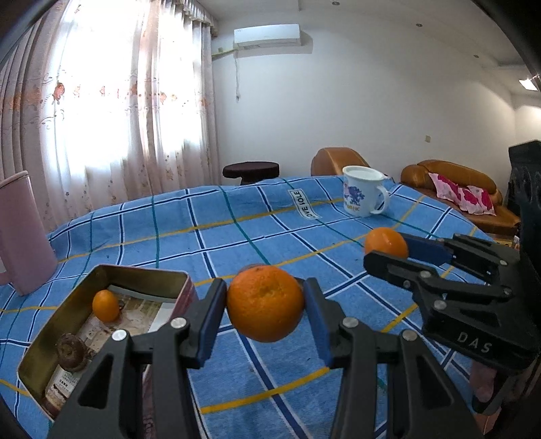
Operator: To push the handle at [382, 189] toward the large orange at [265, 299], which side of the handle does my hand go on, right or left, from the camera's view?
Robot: right
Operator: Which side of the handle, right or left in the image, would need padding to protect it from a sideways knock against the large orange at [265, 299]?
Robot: left
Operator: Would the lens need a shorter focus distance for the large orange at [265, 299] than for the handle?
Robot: yes
